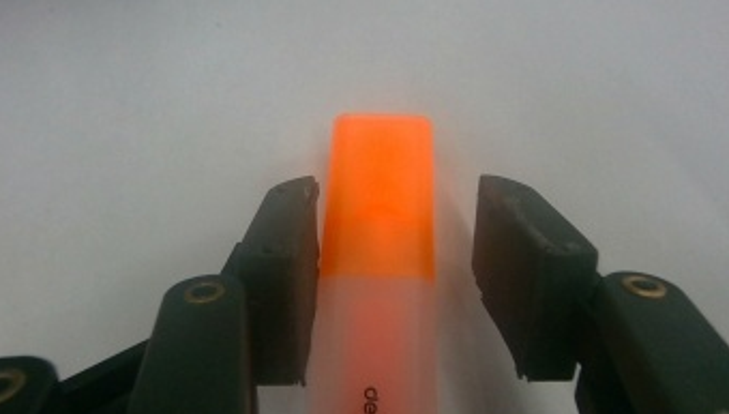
Input: Relative to pixel [642, 282], how far back does pixel [200, 61] sit?
1) 68 millimetres
2) 36 millimetres
3) 126 millimetres
Output: 1
Input: If I'm looking through this camera, how far away is the orange highlighter located at [378, 273]?
1) 94 millimetres
2) 157 millimetres
Output: 1
Input: Compute the depth of pixel [727, 279] in camera coordinates.
1) 311 millimetres
2) 109 millimetres
3) 155 millimetres
4) 220 millimetres
Output: 2
Input: Would pixel [71, 361] be more than 200 millimetres from the camera in this shot?
1) Yes
2) No
Output: 2
